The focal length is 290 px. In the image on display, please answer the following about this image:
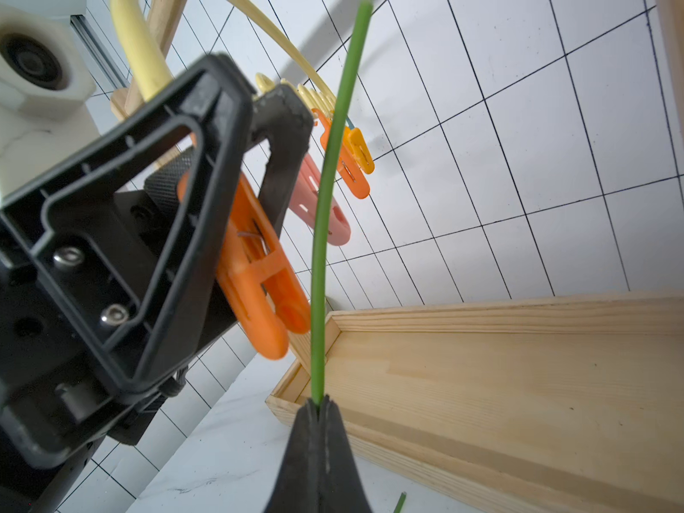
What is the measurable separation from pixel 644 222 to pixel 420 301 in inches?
13.29

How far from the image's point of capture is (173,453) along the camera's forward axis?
0.685 meters

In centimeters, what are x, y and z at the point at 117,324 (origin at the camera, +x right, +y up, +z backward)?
(-6.3, -1.8, -7.5)

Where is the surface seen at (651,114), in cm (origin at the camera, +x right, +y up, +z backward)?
(31.5, 13.5, -32.3)

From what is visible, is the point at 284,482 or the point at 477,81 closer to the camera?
the point at 284,482

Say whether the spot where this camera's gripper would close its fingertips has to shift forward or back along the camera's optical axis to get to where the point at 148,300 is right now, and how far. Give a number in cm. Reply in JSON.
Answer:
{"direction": "back", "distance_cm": 2.2}

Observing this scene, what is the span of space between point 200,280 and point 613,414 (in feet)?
1.327

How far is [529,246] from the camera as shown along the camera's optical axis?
0.453 m

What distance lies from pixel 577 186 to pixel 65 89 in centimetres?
49.1

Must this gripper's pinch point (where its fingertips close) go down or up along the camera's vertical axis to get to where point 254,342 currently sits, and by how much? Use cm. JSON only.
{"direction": "up", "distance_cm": 2.7}

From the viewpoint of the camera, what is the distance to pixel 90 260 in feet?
0.262

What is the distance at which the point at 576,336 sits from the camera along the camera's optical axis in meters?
0.386

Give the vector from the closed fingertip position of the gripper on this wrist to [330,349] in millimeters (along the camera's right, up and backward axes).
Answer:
(-21, -144, -549)

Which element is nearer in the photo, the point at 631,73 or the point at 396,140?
the point at 631,73

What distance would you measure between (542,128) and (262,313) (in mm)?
430

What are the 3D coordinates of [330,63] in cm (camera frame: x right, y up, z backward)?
(-2.0, 28.4, -45.2)

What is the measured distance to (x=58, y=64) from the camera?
100 millimetres

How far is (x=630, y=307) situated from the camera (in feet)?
1.131

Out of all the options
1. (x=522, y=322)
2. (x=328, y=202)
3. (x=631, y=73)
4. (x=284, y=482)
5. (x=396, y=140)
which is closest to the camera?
(x=284, y=482)

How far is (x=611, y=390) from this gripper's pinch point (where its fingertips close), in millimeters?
372

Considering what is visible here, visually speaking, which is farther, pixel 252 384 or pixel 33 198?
pixel 252 384

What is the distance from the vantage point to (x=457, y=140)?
43.1 centimetres

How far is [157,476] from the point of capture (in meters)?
0.604

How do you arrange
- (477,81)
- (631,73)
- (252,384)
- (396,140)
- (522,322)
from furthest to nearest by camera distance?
(252,384) > (396,140) > (522,322) > (477,81) > (631,73)

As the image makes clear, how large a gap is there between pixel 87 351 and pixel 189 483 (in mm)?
632

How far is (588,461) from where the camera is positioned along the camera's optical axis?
284 millimetres

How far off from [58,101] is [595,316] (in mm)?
501
